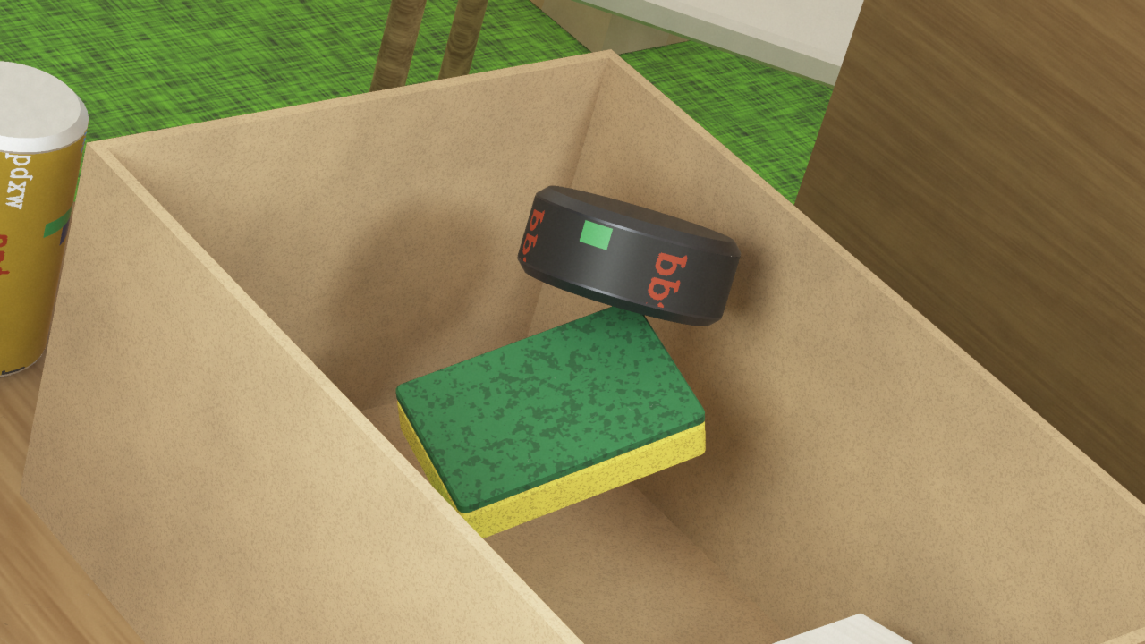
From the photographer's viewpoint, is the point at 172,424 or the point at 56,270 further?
the point at 56,270

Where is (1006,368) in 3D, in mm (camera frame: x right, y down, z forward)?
(241, 26, 1768)

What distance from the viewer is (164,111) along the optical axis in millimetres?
3100

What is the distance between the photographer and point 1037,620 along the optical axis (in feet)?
3.985

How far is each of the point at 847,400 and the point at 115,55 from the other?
78.59 inches

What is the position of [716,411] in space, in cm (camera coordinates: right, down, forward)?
(6.1, 3.8, 133.6)

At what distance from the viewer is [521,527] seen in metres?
1.343

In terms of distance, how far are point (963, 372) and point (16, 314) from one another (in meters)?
0.395

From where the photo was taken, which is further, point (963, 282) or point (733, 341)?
point (963, 282)

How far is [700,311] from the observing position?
1239 mm

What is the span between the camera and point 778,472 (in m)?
1.313

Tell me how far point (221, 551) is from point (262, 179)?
0.164m

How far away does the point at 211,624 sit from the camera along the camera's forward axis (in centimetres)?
118.8

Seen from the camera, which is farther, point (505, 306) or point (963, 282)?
point (963, 282)

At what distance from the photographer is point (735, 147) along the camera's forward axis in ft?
10.894

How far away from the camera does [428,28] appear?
11.042ft

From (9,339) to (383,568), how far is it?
0.982 feet

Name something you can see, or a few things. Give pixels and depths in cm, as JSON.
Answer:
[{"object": "sponge", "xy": [551, 419], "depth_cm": 123.2}]
